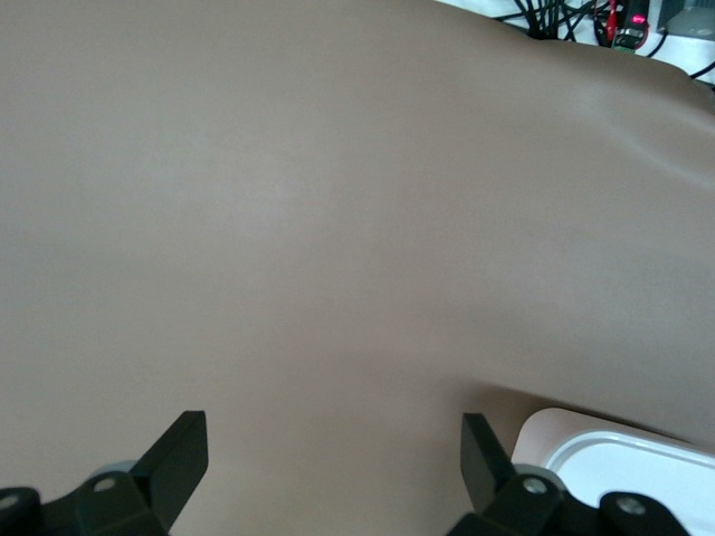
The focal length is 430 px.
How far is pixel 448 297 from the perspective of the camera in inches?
22.82

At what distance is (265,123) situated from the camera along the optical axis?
574mm

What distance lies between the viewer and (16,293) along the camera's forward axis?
596 millimetres

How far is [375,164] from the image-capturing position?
0.573m

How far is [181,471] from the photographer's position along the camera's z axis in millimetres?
131

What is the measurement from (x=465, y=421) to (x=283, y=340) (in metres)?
0.469

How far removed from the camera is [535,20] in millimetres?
554

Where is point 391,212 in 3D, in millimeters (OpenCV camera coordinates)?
(41, -80, 576)

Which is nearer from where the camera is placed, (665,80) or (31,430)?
(665,80)

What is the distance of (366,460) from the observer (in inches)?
23.41

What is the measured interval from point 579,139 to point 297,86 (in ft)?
1.235

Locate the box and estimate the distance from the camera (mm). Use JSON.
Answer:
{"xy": [627, 462], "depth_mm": 429}

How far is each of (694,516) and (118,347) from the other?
0.704 m

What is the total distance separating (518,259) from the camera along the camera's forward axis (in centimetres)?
57.4

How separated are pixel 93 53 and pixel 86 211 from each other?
0.212m

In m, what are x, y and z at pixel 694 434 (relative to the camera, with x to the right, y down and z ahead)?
(0.449, 0.219, 0.579)
